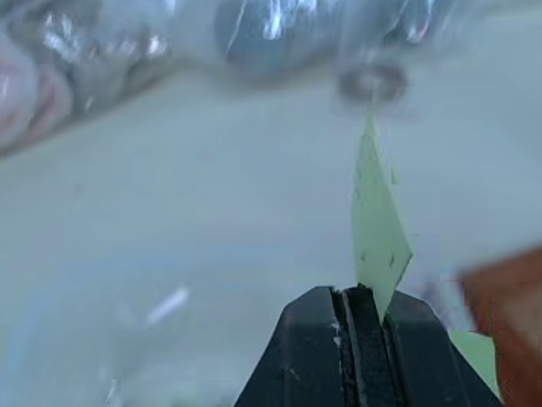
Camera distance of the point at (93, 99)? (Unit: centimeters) 37.5
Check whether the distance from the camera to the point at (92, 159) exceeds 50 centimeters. nope
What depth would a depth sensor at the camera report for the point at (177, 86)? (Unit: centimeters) 43.3
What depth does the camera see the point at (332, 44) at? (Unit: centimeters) 39.4
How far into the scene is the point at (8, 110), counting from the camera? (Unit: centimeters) 34.0
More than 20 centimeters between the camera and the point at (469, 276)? yep
